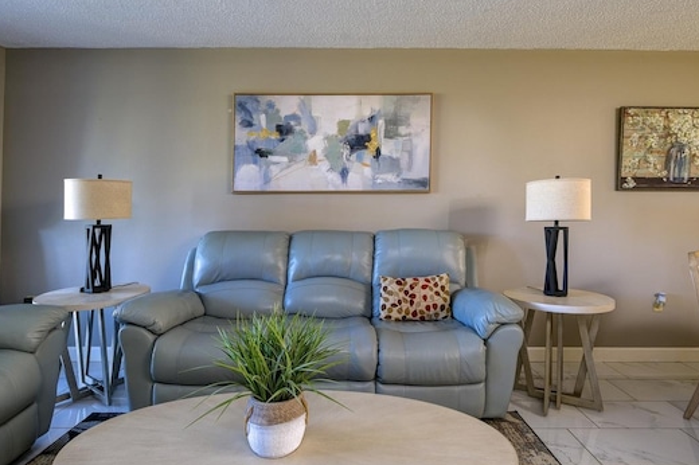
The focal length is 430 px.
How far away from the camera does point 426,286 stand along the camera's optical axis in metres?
2.65

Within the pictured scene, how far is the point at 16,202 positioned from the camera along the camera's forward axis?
3.24m

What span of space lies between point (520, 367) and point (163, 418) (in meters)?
2.25

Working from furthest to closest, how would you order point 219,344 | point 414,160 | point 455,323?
point 414,160 > point 455,323 > point 219,344

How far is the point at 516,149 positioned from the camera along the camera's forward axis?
324 cm

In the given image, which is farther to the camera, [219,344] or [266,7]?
[266,7]

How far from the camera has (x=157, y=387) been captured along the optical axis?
2187mm

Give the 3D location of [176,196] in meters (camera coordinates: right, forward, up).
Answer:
(-1.30, 3.24, 0.27)

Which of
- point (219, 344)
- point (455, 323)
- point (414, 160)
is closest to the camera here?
point (219, 344)

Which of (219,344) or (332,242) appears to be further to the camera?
(332,242)

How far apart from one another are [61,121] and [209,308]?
1.91 meters

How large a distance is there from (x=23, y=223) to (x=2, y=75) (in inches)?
43.9

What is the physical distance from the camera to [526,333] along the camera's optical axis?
2.75m

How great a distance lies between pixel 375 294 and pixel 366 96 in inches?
57.9

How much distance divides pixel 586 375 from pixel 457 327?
3.52 ft

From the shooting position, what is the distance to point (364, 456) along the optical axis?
3.96 feet

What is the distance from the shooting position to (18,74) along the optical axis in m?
3.21

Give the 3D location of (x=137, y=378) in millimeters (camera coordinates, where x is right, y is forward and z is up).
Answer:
(-1072, 2210, -737)

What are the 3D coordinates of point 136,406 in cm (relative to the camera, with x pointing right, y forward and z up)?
(-109, 223, -89)

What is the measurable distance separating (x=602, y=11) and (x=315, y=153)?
2043mm

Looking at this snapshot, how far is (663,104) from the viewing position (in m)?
3.21

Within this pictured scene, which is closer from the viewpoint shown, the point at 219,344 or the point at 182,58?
the point at 219,344

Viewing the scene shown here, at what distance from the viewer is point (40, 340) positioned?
199 centimetres
